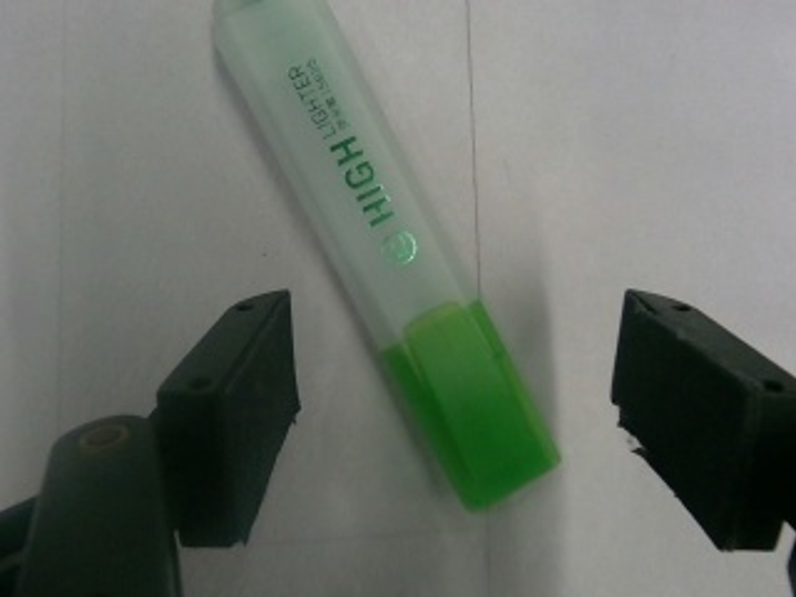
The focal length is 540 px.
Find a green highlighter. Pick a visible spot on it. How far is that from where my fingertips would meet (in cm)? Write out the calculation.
Where the fingertips would meet: at (449, 329), depth ≈ 11.2 cm
Green highlighter: at (282, 43), depth ≈ 11.1 cm
Forward = object depth - fingertip depth = 11.1 - 11.2 = -0.1 cm
Right of the fingertips ≈ -3.4 cm
Down from the fingertips ≈ -5.9 cm
Total distance = √(forward² + right² + down²) = √((-0.1)² + (-3.4)² + (-5.9)²) = 6.8 cm
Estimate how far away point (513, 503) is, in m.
0.127
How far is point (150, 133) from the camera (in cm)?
12.1
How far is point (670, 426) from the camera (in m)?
0.082
